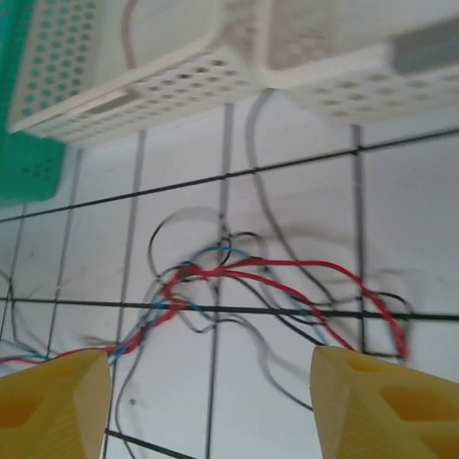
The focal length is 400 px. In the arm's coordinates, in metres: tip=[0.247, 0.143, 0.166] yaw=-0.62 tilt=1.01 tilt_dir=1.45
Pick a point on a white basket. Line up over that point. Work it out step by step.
White basket: pixel (328, 27)
Going straight down, the gripper lands at: (389, 370)
Gap right in the picture ≈ 0.005 m (as if seen from straight overhead; perspective puts the point's pixel left of the landing spot)
Gap up in the picture ≈ 0.216 m
Picture right, in the arm's axes = (cos(yaw), sin(yaw)) = (cos(-0.62), sin(-0.62)) = (0.814, -0.581)
Picture up, in the arm's axes = (-sin(yaw), cos(yaw)) = (0.581, 0.814)
Move = gap right · picture right + gap up · picture up = 0.005 · (0.814, -0.581) + 0.216 · (0.581, 0.814) = (0.130, 0.173) m
New position = tip + move = (0.247, 0.143) + (0.130, 0.173) = (0.377, 0.316) m
Distance to move = √(0.130² + 0.173²) = 0.216 m
Lined up to begin with (within 0.02 m)? 0.216 ≥ 0.02, so no
